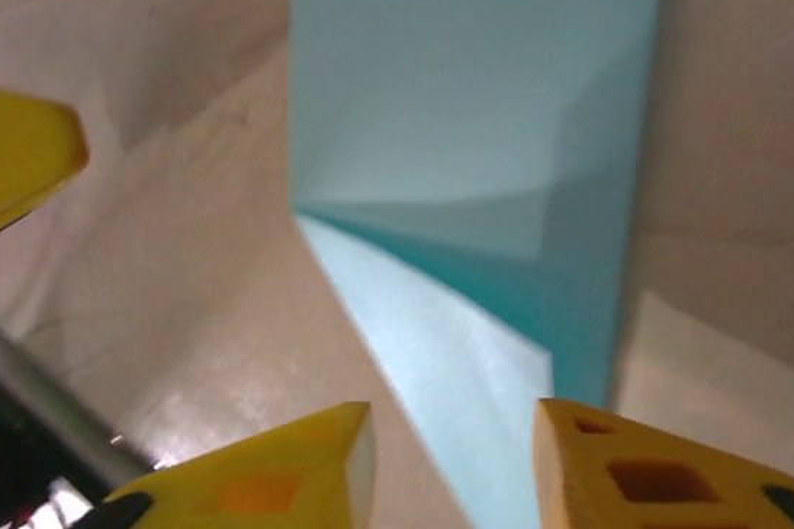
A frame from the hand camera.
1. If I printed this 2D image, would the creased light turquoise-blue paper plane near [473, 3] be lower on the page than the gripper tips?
No.
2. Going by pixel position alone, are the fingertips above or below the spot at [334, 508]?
The fingertips appear above the spot at [334, 508] in the image.
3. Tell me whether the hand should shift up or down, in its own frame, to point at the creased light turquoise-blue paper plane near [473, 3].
The gripper should go up.
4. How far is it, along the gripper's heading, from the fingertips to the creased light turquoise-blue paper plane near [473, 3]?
Still 0.067m.
